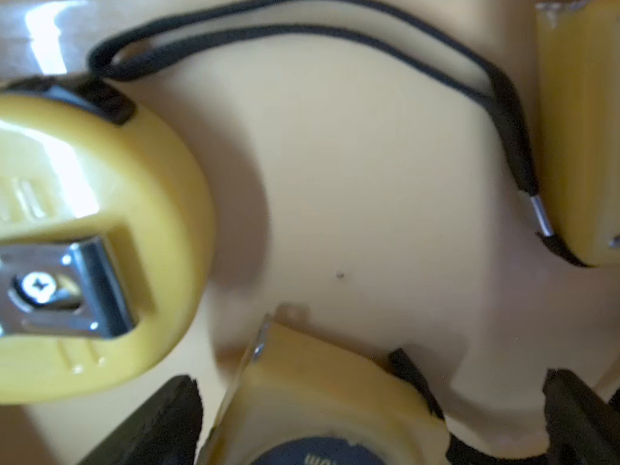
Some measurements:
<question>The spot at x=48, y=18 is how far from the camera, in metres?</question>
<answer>0.079 m</answer>
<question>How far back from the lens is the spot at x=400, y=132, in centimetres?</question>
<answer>8.8 cm</answer>
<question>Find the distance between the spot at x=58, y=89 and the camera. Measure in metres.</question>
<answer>0.072 m</answer>
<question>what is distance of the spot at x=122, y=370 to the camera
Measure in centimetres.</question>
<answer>8.8 cm</answer>
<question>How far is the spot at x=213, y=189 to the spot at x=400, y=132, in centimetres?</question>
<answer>4.4 cm</answer>
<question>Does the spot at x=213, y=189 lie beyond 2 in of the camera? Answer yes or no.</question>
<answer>yes</answer>
